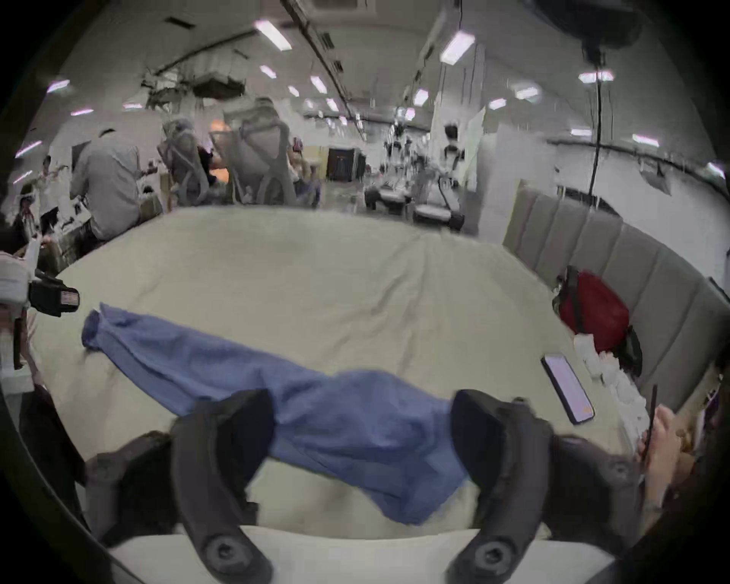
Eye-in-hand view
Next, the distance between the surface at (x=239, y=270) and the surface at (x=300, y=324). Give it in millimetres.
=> About 261 mm.
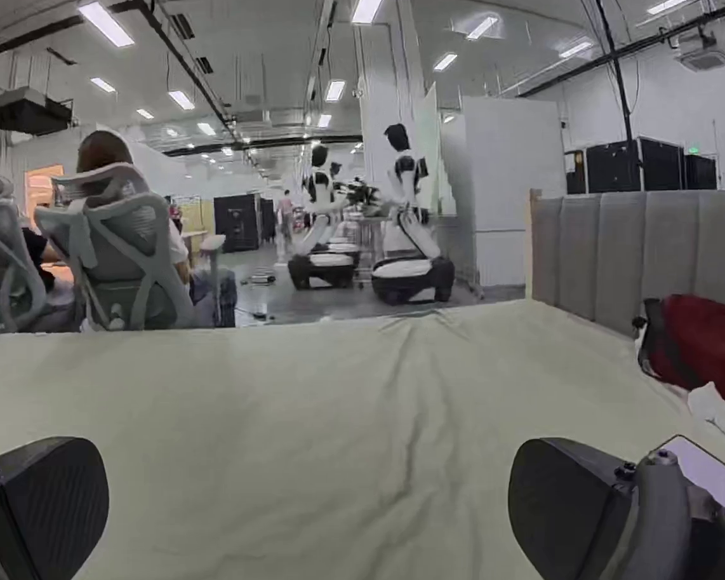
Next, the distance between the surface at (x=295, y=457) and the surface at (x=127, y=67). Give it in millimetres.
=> About 8456 mm.
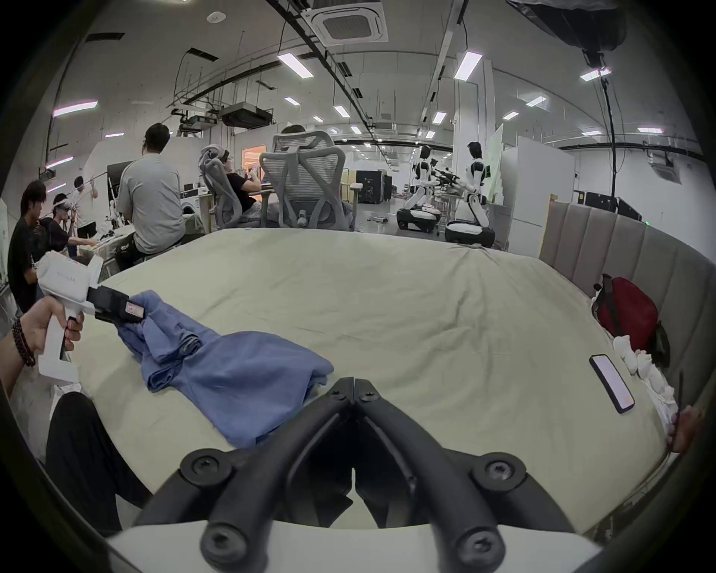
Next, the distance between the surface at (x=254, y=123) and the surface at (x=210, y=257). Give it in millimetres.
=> About 7375 mm.
